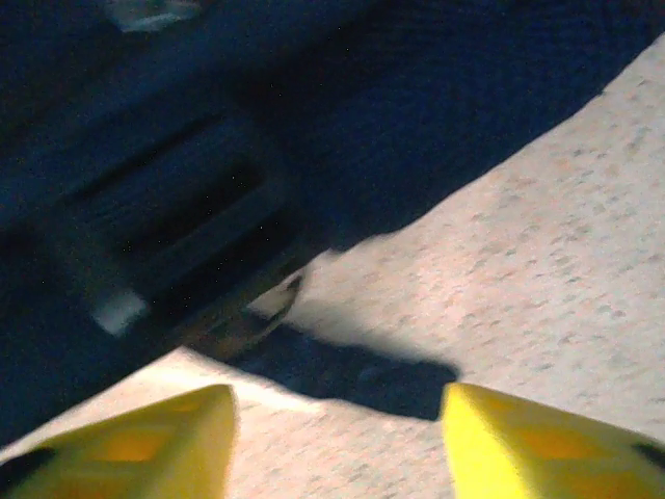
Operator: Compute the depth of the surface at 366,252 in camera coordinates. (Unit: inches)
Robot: 5.9 inches
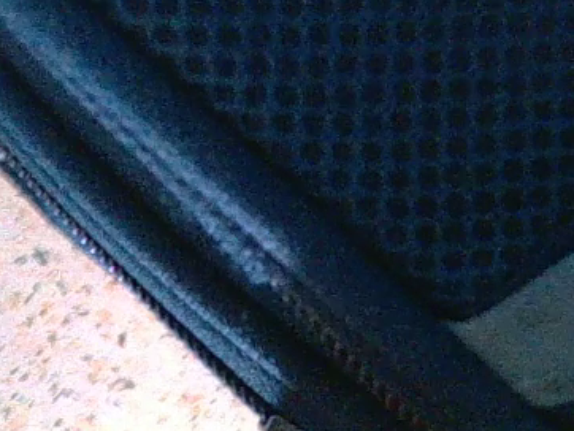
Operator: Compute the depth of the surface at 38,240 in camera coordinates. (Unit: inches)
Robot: 6.2 inches
